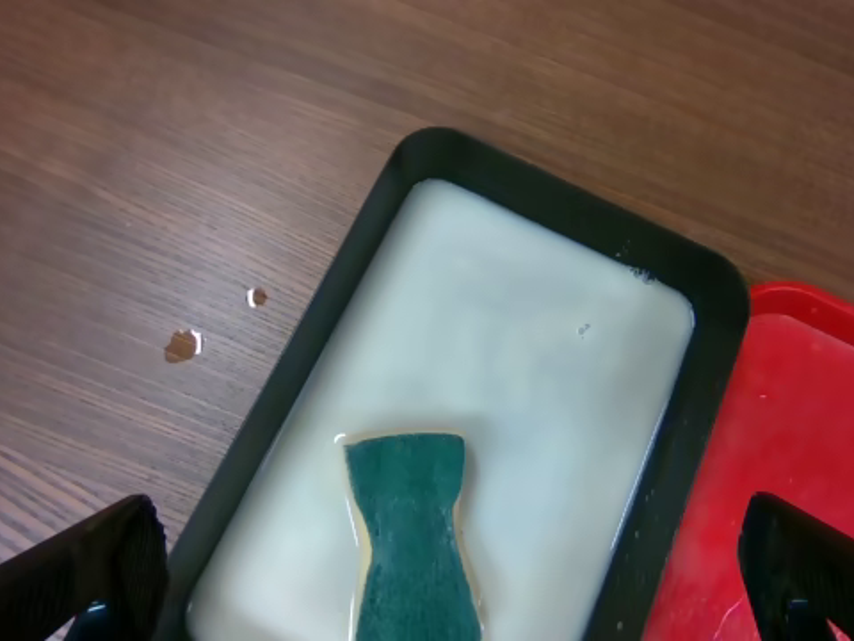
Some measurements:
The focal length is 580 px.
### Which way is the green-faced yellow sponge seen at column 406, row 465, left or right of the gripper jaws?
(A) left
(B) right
A

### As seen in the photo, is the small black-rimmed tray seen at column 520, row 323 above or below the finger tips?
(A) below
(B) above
B

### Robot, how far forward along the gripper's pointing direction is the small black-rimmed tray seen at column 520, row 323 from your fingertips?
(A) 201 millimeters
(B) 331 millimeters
A

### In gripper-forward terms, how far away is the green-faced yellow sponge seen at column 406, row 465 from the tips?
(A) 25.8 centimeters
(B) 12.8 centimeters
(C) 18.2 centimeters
B

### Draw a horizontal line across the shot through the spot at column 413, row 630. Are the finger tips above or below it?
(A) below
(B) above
B

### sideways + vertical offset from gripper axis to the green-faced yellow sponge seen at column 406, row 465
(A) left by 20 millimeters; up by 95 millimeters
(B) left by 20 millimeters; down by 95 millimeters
B

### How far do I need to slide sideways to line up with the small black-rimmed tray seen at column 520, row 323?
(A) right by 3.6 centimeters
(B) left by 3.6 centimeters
A

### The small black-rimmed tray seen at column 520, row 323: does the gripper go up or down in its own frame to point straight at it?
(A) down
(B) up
A

